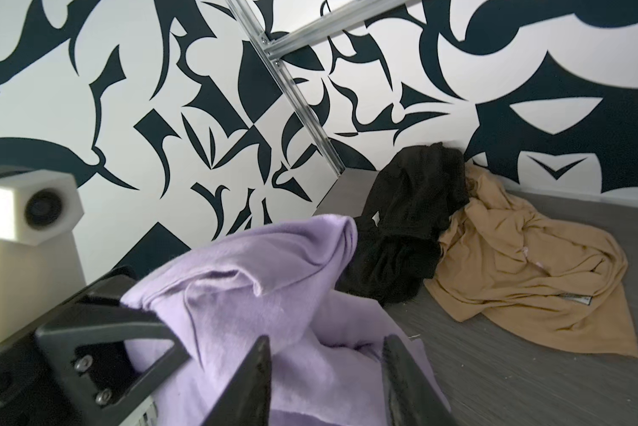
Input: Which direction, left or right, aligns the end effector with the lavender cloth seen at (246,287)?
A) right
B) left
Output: B)
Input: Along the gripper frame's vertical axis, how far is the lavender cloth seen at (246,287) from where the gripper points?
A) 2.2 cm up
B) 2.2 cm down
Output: B)
